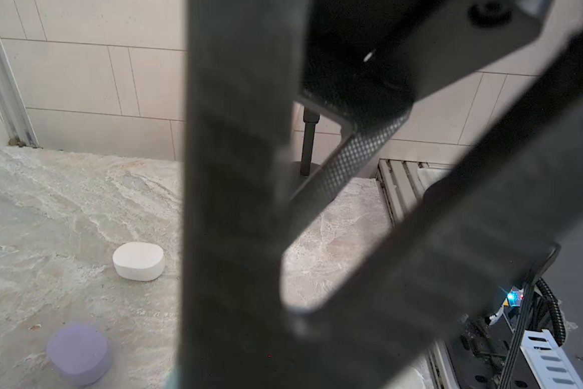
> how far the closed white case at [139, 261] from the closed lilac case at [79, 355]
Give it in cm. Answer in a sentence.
The 3D distance between the closed white case at [139, 261] and the closed lilac case at [79, 355] comes to 11.2 cm.
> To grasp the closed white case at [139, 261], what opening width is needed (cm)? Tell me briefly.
The closed white case at [139, 261] measures 6.0 cm across.
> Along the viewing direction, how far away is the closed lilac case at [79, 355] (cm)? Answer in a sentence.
The distance from the camera to the closed lilac case at [79, 355] comes out to 30.5 cm.
